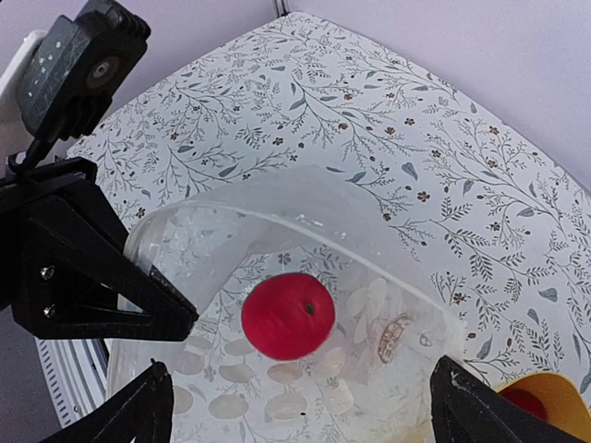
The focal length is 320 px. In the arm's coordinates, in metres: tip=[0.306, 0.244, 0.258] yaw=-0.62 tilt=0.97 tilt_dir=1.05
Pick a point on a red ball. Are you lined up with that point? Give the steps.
Red ball: at (288, 313)
Where the gripper would land if it went straight down: (336, 381)
Error right in the image ≈ -0.031 m
Error up in the image ≈ 0.057 m
Image right, in the arm's axes = (cos(yaw), sin(yaw)) = (cos(-0.62), sin(-0.62)) = (0.814, -0.581)
Image up, in the arm's axes = (-sin(yaw), cos(yaw)) = (0.581, 0.814)
Move = error right × image right + error up × image up = -0.031 × (0.814, -0.581) + 0.057 × (0.581, 0.814) = (0.008, 0.064) m
Target = tip + move = (0.306, 0.244) + (0.008, 0.064) = (0.314, 0.308) m
Distance to move = √(0.008² + 0.064²) = 0.064 m
Lined up (within 0.02 m)? 0.064 ≥ 0.02, so no
